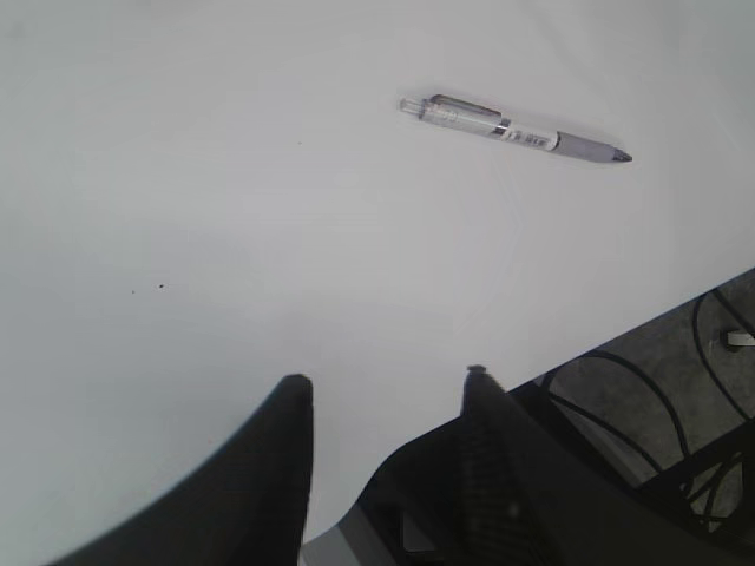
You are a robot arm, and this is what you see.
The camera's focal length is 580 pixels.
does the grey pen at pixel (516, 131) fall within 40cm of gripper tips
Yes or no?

Yes

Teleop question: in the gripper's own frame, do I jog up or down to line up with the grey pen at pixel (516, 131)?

Up

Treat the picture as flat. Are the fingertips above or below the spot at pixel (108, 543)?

Above

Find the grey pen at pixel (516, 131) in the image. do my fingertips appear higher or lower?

Lower

